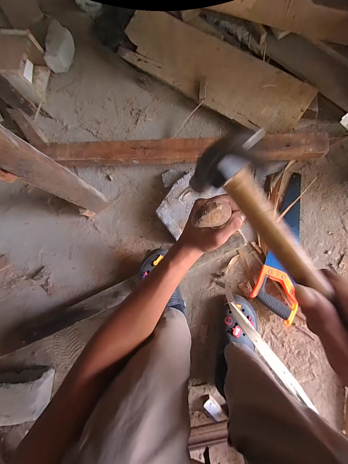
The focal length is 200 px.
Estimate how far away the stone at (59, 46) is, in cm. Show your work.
Edge pixels: (59, 21), (55, 73)
Real size: about 18.5 cm
Size in the image = sqrt((59 - 55)^2 + (73 - 21)^2) = 52 px
Distance from the camera = focal length * real size / size in the image = 200 * 18.5 / 52 = 71.2 cm
